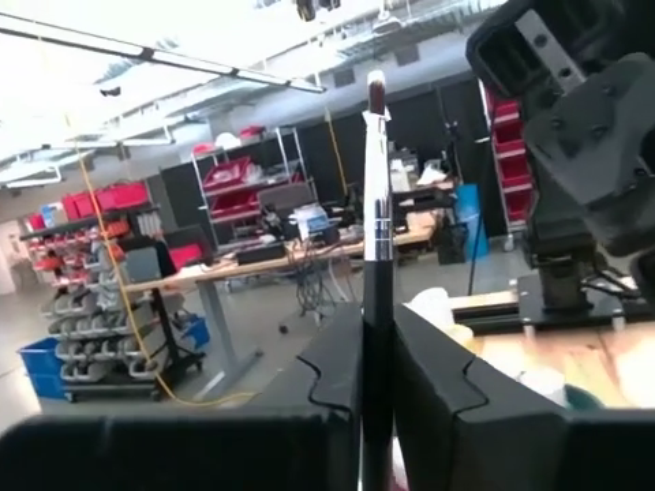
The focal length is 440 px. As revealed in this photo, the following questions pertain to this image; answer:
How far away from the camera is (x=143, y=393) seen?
9.373 ft

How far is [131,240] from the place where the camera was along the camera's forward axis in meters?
2.607

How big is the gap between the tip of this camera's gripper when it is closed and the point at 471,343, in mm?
241

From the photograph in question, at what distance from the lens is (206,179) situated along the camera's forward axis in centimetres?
511.4

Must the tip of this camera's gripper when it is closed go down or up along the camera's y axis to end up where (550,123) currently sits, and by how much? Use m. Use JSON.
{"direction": "up", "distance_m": 0.079}

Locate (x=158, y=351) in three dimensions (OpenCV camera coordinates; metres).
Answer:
(-1.087, 0.683, 2.854)

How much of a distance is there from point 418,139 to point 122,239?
2866mm

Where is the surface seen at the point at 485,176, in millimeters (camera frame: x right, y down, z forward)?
(1443, -630, 4021)

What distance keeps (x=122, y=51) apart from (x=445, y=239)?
2.973 metres

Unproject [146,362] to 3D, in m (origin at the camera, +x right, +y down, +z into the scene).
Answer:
(-1.116, 0.721, 2.729)

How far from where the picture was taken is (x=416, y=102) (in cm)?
435.6

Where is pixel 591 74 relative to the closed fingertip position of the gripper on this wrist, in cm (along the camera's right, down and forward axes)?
(11.4, -10.1, 9.8)

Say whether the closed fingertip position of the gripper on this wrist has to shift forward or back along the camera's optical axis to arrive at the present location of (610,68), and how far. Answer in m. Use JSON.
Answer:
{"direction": "forward", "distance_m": 0.083}

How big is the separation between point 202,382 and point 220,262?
89.5cm

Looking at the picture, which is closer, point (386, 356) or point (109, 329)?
point (386, 356)

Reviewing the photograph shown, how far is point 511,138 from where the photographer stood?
3967mm

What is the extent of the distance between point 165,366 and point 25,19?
2.366 meters

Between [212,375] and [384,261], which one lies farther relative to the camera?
[212,375]

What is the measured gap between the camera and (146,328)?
110.24 inches

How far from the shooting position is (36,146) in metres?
5.051

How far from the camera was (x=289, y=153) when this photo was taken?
4.922 metres

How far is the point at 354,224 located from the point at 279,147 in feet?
9.283

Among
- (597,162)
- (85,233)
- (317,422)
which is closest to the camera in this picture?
(317,422)

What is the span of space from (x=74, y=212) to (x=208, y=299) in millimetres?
987

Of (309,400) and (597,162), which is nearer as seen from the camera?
(309,400)

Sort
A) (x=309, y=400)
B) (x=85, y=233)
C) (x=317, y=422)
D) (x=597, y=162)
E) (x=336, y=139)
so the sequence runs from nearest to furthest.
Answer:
(x=317, y=422)
(x=309, y=400)
(x=597, y=162)
(x=85, y=233)
(x=336, y=139)

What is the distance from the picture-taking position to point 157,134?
5.292 m
